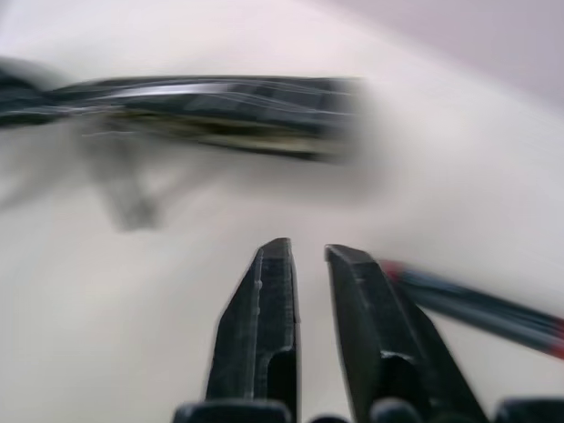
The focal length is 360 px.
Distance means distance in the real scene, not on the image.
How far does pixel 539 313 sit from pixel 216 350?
0.185 m

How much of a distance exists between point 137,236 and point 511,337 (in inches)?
8.39

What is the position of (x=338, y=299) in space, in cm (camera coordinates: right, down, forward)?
(1.4, 2.1, 8.6)

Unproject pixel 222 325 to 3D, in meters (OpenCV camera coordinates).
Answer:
(-0.011, 0.020, 0.064)

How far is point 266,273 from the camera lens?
0.247ft

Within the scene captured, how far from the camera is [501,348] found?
17.5cm

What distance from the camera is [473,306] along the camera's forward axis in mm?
178

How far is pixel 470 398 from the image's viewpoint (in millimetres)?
57

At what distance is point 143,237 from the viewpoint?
220 mm

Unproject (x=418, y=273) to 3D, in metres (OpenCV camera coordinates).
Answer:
(0.073, 0.033, 0.190)

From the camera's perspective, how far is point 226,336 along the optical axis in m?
0.062

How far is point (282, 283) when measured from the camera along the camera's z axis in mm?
72

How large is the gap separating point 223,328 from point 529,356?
0.583 feet

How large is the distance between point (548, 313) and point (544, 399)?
166 mm

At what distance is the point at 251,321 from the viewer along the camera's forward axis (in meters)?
0.063

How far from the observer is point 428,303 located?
0.595ft

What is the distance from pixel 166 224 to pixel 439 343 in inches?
7.39
